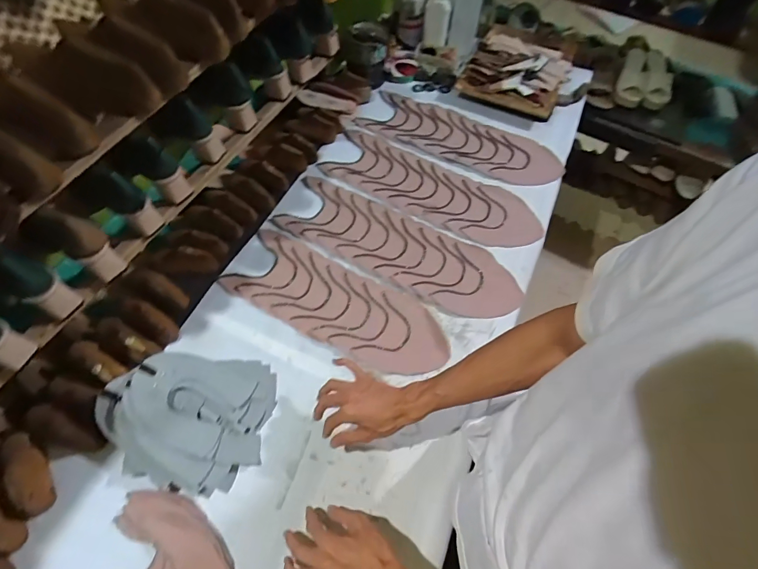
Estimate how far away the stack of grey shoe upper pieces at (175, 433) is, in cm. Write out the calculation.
Edge pixels: (95, 403), (276, 403)
Real size ≈ 29.0 cm
Size in the image = 276 - 95 = 181 px
Focal length ≈ 400 px
Distance = focal length × real size / size in the image = 400 × 29.0 / 181 = 64.1 cm
